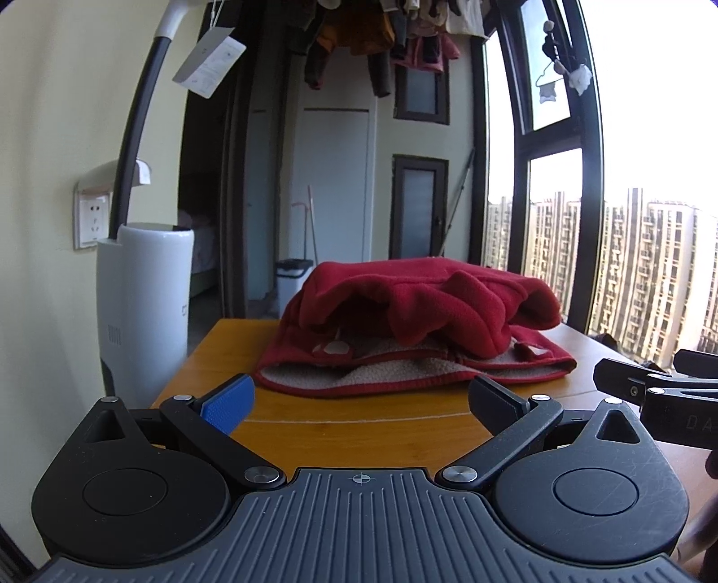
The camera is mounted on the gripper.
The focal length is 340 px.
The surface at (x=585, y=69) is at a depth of 89 cm.
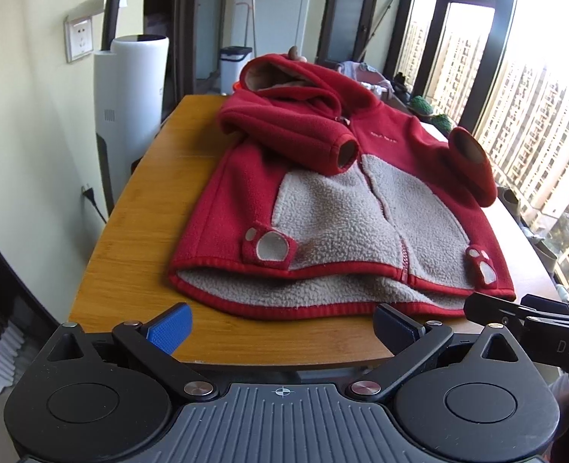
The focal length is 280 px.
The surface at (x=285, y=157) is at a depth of 35 cm.
